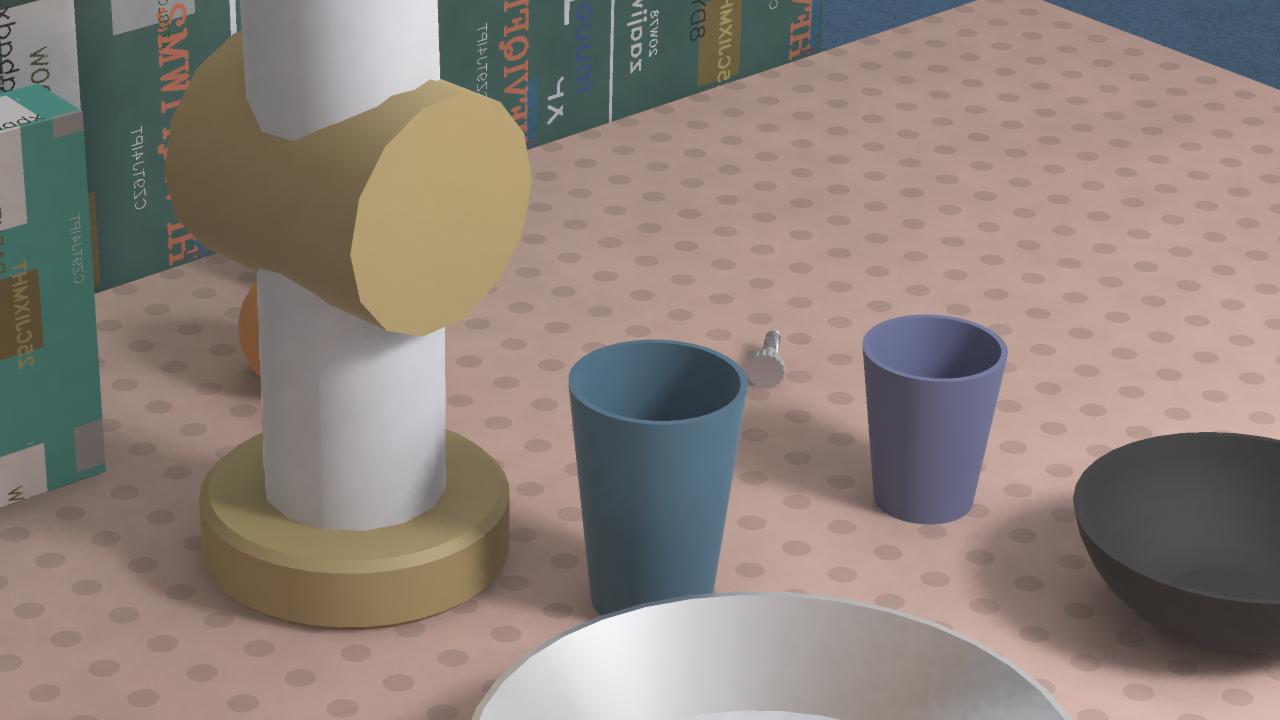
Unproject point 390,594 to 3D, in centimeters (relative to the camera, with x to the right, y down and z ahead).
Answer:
(-10.7, 10.0, 131.5)

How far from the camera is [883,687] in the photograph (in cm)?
126.2

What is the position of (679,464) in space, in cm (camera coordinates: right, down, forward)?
(1.6, 4.4, 128.2)

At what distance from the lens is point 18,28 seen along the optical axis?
1.732 metres

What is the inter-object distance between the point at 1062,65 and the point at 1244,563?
23.54 inches

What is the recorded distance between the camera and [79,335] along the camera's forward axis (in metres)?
1.399

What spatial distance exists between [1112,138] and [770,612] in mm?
632

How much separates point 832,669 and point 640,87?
885 mm

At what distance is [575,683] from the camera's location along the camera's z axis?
1.242 meters

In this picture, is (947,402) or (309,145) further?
(947,402)

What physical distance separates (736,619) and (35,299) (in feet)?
1.159

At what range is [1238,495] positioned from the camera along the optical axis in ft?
4.577

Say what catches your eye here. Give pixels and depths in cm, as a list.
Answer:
- cup (930, 412): 138.0 cm

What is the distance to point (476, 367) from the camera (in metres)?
1.541

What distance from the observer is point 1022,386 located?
153.7 centimetres

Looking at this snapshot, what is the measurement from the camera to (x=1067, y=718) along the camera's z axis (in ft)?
3.934

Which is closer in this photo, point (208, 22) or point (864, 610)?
point (864, 610)
